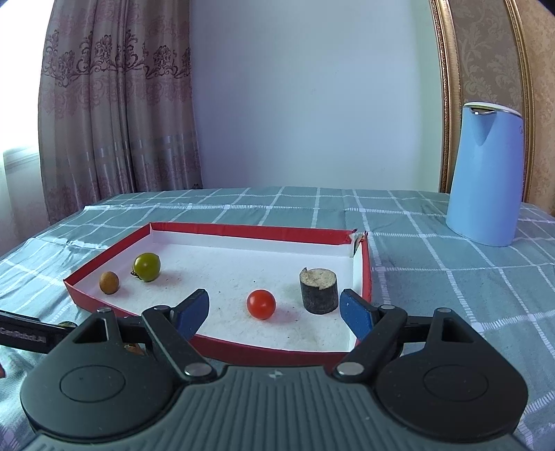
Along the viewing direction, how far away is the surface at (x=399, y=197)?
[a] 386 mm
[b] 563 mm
b
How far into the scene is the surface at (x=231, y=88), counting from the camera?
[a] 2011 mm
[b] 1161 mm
b
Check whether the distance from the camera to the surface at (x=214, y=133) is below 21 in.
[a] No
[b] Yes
a
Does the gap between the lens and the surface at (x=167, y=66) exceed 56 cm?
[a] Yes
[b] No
a
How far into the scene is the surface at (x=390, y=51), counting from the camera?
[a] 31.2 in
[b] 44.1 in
a
